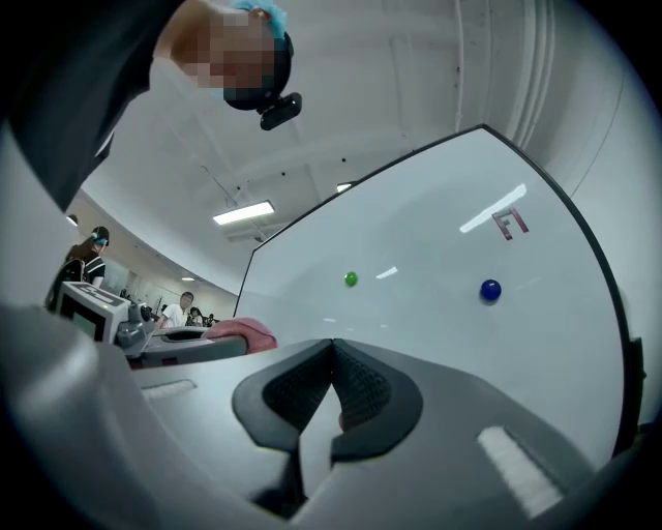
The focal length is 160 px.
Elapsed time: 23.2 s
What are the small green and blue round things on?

The large white board

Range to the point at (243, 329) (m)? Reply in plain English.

Looks like 0.16 m.

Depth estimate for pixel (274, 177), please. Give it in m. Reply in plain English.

Maybe 2.48 m.

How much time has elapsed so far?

The elapsed time is 23.2 s.

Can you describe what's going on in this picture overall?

This is a wide fisheye view of an indoor room, with dark gripper jaws in the foreground in front of a large glossy white board with a black edge. A person in a dark top with a blue head covering and a device on their head leans in from above, their face pixelated. Other people and some equipment are visible in the background on the left.

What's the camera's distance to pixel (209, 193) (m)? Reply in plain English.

2.56 m, roughly.

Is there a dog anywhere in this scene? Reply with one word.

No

